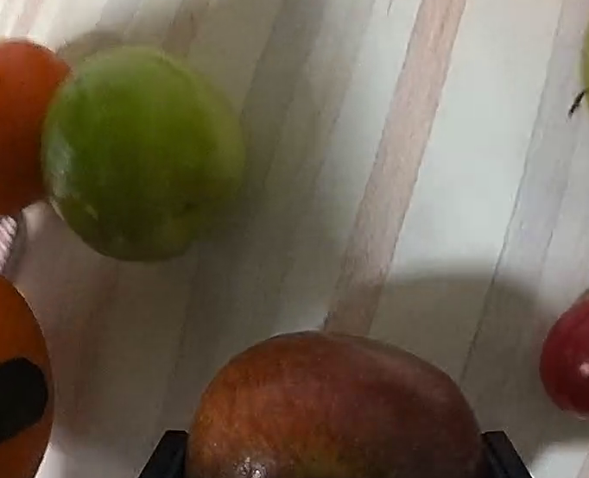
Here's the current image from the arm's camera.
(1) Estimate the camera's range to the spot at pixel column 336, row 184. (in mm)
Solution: Roughly 142 mm.
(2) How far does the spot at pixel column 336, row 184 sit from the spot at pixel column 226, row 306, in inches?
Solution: About 1.8 in.
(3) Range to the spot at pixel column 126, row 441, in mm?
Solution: The depth is 162 mm.
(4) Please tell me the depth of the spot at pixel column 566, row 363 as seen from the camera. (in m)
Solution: 0.104 m.
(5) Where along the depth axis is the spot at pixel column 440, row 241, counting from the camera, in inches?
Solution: Roughly 5.1 in from the viewpoint.
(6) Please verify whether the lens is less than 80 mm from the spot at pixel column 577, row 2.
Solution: nope
